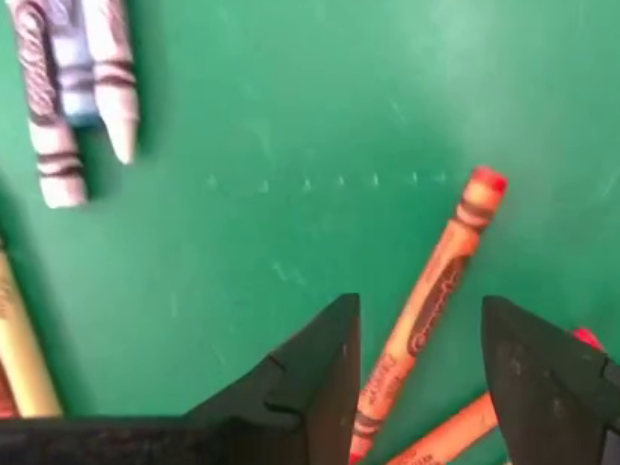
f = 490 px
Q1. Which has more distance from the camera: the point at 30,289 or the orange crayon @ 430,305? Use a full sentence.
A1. Between the orange crayon @ 430,305 and the point at 30,289, the object deeper in the scene is the point at 30,289.

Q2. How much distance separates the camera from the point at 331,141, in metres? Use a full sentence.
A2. Relative to the camera, the point at 331,141 sits at a depth of 0.123 metres.

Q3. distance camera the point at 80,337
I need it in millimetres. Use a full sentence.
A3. The distance between the lens and the point at 80,337 is 144 millimetres.

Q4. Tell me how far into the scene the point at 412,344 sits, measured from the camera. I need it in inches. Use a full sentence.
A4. Relative to the camera, the point at 412,344 sits at a depth of 4.8 inches.

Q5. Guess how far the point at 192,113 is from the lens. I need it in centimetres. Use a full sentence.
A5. From the viewpoint of this photo, the point at 192,113 is 12.8 centimetres away.

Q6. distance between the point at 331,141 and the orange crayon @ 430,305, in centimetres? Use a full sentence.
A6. The distance from the point at 331,141 to the orange crayon @ 430,305 is 4.8 centimetres.

